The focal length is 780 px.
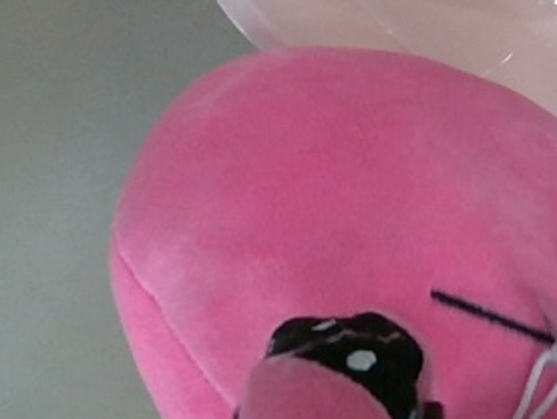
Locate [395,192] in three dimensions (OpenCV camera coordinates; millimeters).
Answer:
(31, -5, 201)

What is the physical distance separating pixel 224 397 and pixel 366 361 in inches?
2.40

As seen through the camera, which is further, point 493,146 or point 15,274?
point 15,274

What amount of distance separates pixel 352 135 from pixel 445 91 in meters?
0.032

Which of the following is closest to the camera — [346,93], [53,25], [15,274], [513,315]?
[513,315]

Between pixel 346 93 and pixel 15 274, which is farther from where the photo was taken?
pixel 15 274

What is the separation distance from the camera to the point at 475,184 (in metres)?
0.204

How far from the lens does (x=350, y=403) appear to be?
0.132m

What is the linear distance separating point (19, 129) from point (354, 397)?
481 millimetres

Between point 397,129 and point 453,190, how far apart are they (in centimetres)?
2.2

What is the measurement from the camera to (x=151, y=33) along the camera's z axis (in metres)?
0.473

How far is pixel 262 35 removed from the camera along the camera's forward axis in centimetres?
26.7

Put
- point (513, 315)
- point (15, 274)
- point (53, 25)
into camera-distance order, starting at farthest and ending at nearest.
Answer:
1. point (15, 274)
2. point (53, 25)
3. point (513, 315)

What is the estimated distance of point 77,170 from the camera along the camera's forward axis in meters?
0.587

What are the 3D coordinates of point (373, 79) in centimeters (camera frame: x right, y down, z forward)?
(2.7, -3.7, 21.7)

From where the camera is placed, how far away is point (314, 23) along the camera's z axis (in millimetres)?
280

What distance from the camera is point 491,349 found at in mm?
190

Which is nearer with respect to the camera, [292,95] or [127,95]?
[292,95]

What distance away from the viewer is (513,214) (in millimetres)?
202

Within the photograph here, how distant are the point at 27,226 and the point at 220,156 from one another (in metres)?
0.479

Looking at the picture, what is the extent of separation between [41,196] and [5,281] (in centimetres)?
14.0

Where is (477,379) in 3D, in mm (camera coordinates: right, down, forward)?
(49, 42, 188)

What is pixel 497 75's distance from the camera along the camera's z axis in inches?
13.48
